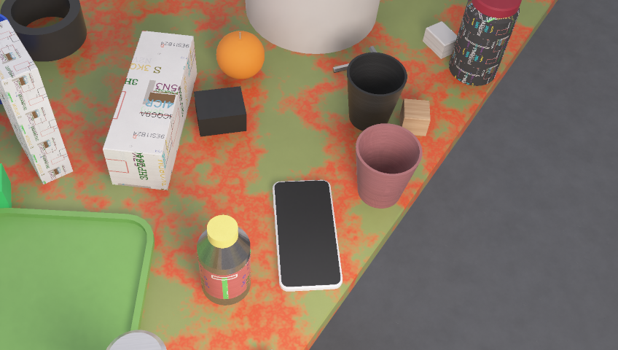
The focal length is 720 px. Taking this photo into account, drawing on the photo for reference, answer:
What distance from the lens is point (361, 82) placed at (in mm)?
924

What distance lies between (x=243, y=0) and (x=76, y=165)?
36.5 centimetres

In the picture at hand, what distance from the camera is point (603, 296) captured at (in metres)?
1.805

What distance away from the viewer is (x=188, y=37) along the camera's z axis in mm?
910

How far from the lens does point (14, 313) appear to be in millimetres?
747

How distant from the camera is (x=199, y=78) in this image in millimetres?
963

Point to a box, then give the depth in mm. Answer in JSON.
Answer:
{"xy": [151, 111], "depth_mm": 833}

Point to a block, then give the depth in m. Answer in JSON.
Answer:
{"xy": [415, 116], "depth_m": 0.902}

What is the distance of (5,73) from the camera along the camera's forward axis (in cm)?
71.3

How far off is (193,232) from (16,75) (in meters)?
0.253

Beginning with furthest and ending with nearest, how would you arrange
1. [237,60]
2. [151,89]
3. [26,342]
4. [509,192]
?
[509,192]
[237,60]
[151,89]
[26,342]

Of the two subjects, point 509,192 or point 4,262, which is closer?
point 4,262

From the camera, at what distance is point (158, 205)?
33.08 inches

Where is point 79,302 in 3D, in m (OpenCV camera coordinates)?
(-0.243, 0.134, 0.759)

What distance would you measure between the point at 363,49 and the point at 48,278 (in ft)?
1.705

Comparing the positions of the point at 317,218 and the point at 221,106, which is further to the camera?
the point at 221,106

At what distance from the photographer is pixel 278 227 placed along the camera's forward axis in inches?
32.39

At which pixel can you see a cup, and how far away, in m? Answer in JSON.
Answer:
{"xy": [374, 81], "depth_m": 0.926}

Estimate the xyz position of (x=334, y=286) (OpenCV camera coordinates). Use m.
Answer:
(0.027, 0.122, 0.783)

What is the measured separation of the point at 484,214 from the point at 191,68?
3.974 feet
